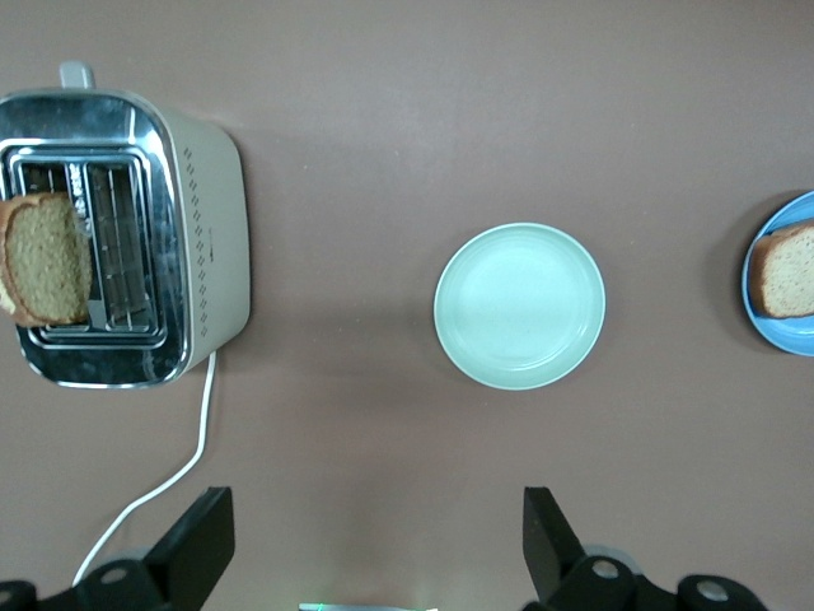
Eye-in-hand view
Would a small leftward step of the gripper, as seen by the wrist camera, shrink its side-to-side gap to the toaster?
1: yes
2: no

1

From the camera's view, to which side is the toaster displaced from the gripper, right or left?
1: right
2: left

2

